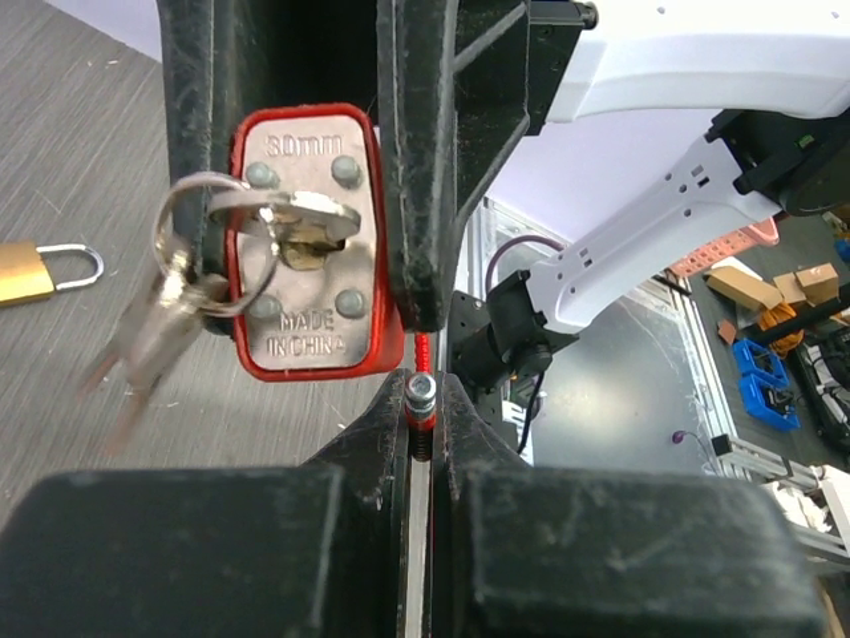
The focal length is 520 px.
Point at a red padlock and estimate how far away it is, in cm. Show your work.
Location: (326, 322)
Edge pixels: (298, 106), (323, 379)
Apparent span = sqrt((323 - 298)**2 + (379 - 106)**2) = 274 px
Actual span ~ 3.3 cm
Depth = focal length * actual span / apparent span = 520 * 3.3 / 274 = 6.3 cm
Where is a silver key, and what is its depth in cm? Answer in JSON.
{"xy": [173, 295], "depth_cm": 5.8}
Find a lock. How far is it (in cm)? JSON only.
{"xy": [24, 275], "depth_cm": 38.0}
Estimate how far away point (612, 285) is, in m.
0.430
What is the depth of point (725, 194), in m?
0.351
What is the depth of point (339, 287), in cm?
6.2
